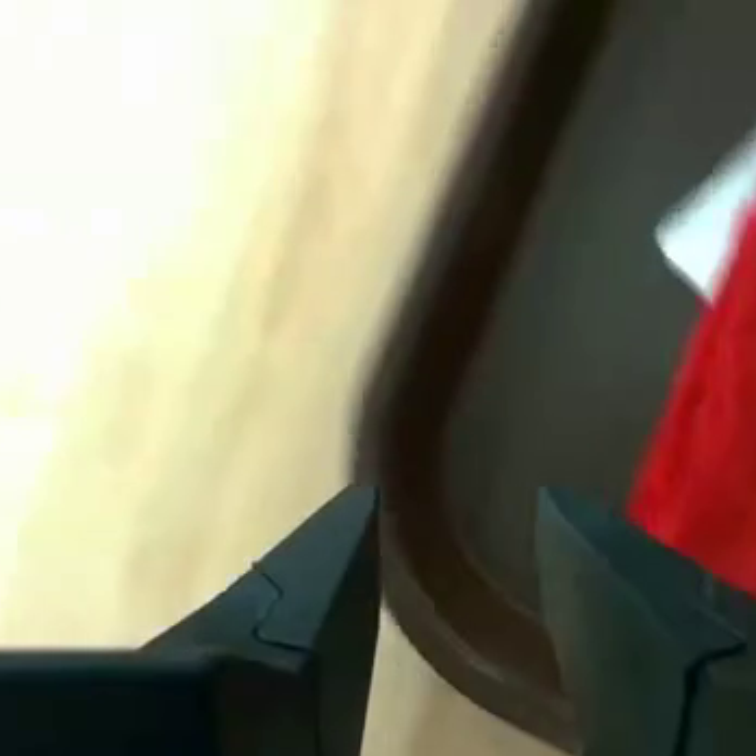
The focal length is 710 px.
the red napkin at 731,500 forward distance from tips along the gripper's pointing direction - 1.9 inches
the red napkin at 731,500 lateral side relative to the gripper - right
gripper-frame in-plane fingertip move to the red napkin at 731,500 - 2.6 inches right / 0.9 inches down
